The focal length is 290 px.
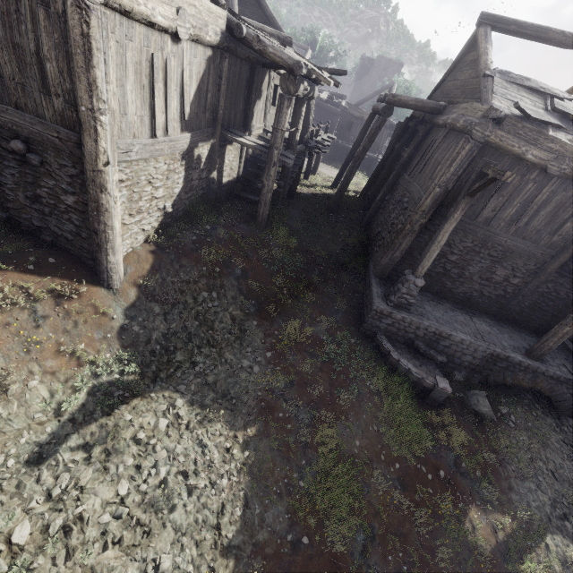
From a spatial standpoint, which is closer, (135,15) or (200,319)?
(135,15)

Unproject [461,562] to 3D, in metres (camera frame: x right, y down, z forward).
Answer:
(3.73, 5.89, 6.11)

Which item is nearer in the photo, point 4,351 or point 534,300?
point 4,351

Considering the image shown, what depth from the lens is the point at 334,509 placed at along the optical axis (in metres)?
5.73

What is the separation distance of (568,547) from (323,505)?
21.5 ft

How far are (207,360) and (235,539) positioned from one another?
373cm

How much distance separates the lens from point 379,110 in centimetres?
1298

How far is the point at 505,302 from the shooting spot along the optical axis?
11047 millimetres

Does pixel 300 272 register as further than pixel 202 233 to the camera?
Yes

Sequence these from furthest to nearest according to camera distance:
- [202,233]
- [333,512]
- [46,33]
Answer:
[202,233], [333,512], [46,33]

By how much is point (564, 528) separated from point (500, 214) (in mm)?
8754

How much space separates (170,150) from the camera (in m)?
7.50

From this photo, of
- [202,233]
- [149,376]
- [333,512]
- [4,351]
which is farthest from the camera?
[202,233]

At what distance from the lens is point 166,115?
6.93 metres

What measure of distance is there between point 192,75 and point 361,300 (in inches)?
346

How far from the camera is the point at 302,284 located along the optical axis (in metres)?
10.5

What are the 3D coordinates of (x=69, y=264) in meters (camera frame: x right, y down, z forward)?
(-4.88, -0.49, 6.44)

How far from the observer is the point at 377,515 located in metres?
6.26

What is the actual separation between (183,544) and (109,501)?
1.50 metres

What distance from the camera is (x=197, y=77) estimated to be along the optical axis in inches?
303

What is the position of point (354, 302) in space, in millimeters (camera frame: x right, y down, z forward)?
(2600, 595, 10875)

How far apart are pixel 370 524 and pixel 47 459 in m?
6.44

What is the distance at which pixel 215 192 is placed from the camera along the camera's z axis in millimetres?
11055
